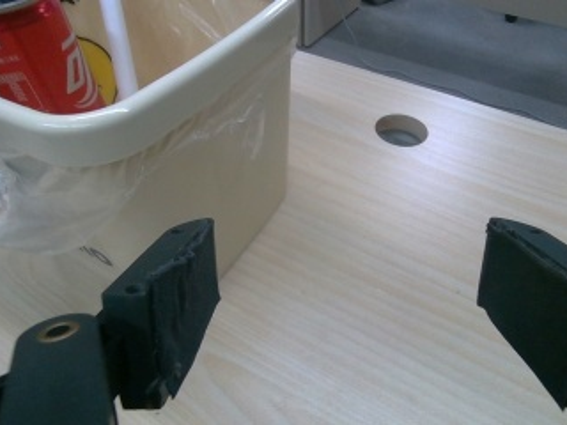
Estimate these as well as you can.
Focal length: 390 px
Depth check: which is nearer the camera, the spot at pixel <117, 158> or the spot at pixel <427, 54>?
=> The spot at pixel <117, 158>.
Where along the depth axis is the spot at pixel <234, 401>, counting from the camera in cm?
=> 21.1 cm.
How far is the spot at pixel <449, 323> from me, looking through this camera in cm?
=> 23.4 cm.
